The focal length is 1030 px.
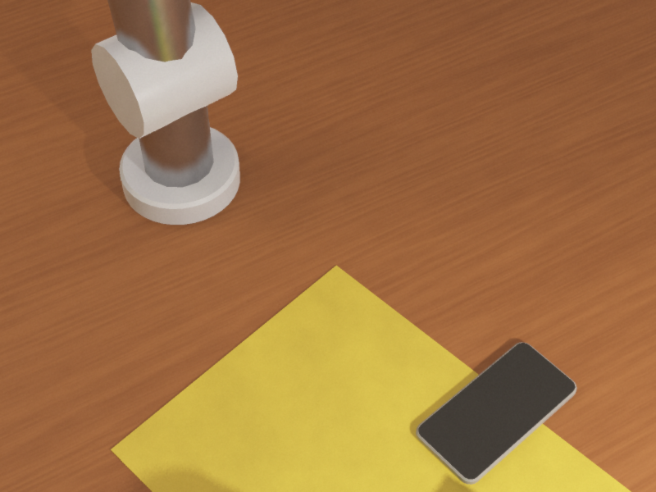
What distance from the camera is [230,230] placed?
1150 millimetres

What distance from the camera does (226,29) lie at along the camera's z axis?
4.484ft

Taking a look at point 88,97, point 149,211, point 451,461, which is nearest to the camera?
point 451,461

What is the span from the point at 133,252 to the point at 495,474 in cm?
45.7

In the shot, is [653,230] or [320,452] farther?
[653,230]

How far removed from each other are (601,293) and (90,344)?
1.773ft

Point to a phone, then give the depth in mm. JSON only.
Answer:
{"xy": [495, 412], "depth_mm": 996}

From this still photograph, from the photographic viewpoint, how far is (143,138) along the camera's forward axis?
1.103 metres

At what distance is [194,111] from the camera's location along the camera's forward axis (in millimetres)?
1072

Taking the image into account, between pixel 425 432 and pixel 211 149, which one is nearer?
pixel 425 432

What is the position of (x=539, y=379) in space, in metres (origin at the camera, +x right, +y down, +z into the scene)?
(0.210, 0.132, 1.020)

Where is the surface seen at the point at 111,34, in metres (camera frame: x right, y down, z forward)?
(-0.286, -0.281, 1.360)

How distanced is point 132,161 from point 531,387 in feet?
1.669

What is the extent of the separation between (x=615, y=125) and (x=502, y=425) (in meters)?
0.458

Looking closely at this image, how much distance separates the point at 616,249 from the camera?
1.137 meters

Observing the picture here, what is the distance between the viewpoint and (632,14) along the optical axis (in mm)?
1394

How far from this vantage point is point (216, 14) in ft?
4.550

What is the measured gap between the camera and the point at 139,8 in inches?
37.97
